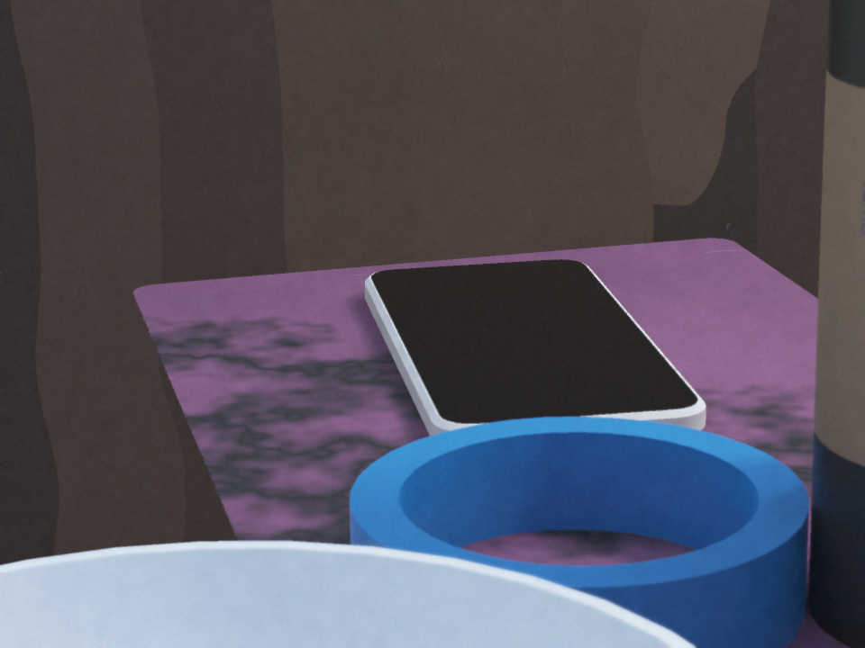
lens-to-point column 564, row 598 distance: 360 mm
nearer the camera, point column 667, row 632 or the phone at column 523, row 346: point column 667, row 632
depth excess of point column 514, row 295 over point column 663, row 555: 168 mm
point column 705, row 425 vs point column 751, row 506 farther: point column 705, row 425
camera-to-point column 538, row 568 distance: 436 mm
